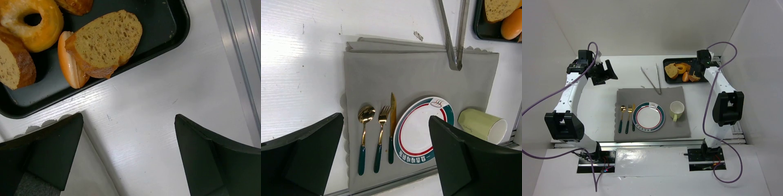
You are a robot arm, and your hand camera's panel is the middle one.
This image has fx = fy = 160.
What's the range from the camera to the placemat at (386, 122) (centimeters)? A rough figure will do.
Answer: About 39 centimeters.
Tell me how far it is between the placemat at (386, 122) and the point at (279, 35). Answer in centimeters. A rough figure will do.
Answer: approx 27 centimeters
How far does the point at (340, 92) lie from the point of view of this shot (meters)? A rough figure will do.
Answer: Roughly 0.33 meters.
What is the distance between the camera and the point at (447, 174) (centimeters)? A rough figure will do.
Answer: It's 10 centimeters away.
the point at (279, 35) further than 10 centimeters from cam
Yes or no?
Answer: Yes
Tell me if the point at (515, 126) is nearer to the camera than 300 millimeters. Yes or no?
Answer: No
